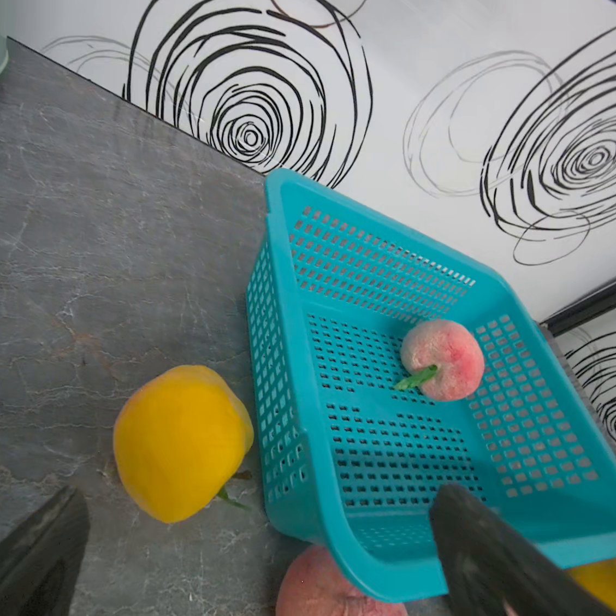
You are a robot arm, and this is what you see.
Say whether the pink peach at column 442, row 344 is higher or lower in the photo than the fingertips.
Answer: higher
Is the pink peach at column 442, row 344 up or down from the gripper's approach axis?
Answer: down
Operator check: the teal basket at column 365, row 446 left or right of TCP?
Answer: right
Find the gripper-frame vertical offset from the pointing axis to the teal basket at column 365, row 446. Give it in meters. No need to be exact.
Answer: down: 0.17
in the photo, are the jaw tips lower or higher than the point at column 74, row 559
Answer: higher
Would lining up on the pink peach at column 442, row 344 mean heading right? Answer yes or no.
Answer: yes
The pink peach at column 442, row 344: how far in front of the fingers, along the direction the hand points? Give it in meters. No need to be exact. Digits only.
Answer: 0.25
